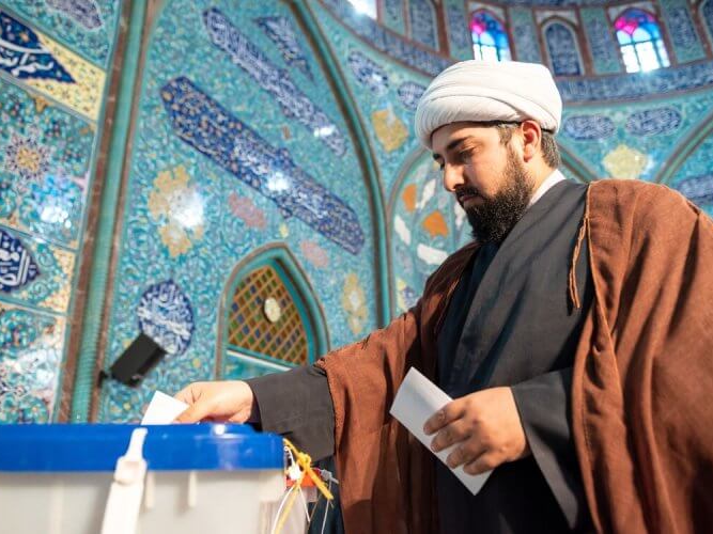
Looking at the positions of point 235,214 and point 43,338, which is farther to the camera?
point 235,214

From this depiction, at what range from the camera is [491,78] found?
1.24m

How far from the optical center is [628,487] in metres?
0.73

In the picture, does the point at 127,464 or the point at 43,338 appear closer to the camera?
the point at 127,464

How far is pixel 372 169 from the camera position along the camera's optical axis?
5141 millimetres

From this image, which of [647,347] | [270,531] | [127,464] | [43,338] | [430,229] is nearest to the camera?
[127,464]

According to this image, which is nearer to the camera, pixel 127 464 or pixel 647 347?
pixel 127 464

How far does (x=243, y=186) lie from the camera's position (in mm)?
3703

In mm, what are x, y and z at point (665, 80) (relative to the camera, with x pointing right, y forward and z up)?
(3738, 7217, 2258)

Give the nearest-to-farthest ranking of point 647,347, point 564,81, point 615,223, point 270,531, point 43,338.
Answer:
point 270,531
point 647,347
point 615,223
point 43,338
point 564,81

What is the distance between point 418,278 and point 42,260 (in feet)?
11.8

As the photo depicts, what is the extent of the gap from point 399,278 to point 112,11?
9.86 ft

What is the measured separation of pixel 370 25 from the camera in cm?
567

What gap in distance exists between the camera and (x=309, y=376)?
3.48 feet

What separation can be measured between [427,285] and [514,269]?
1.14 feet

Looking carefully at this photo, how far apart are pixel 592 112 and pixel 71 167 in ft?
20.8

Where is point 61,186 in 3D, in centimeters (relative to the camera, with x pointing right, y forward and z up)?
(-132, 260, 36)

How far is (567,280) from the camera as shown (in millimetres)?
944

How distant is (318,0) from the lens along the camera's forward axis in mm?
4979

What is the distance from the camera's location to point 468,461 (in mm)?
756

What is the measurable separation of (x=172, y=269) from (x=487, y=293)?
2.31m

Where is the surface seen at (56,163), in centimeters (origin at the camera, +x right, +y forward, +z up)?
(-134, 261, 46)

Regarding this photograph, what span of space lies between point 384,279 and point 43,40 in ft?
9.84
